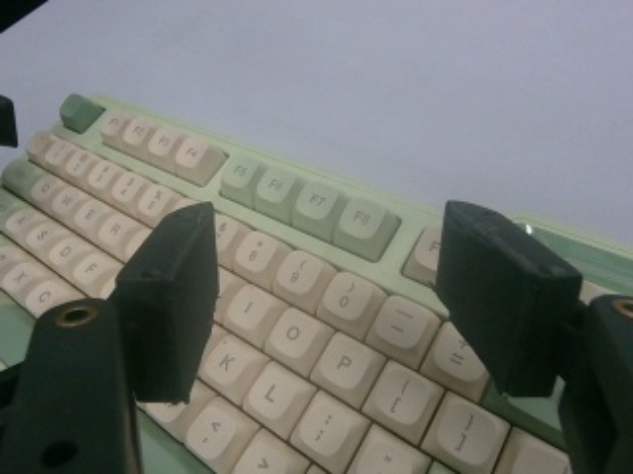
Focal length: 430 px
Range to the point at (513,196)? A rough figure will do. Answer in a sentence. It's 19 centimeters away.
In this picture, how far from the camera is the point at (444,338)? A rough figure will do. Answer in a sentence. I'd say 13 centimeters.
Which is the far one, the point at (177,433) or the point at (173,273)? Answer in a sentence. It would be the point at (177,433).
As seen in the photo, which lies farther from the camera: the point at (370,206) or the point at (588,204)? Tell me briefly. the point at (588,204)
Give me the depth of the point at (590,360). A rough figure will do. Answer in a sentence. The depth is 7 centimeters.
Distance from the point at (513,196) to the point at (177,433)? A rough figure will do. Answer in a sentence. It's about 16 centimeters.
